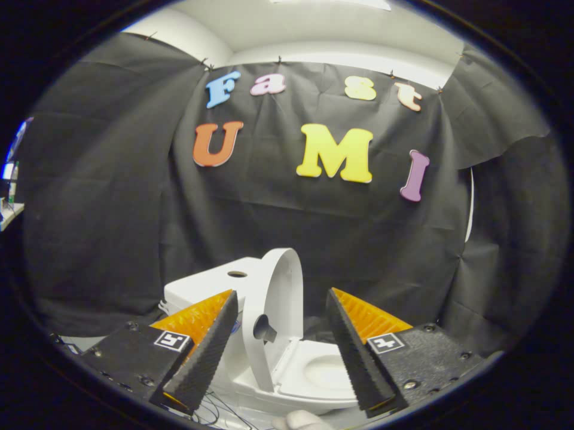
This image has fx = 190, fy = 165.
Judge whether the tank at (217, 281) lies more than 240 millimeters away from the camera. yep
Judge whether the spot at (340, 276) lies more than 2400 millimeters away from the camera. nope
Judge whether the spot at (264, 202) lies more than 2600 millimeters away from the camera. nope
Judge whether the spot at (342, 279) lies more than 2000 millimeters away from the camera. nope
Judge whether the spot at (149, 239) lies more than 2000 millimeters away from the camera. nope
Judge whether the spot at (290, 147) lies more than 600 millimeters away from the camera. yep
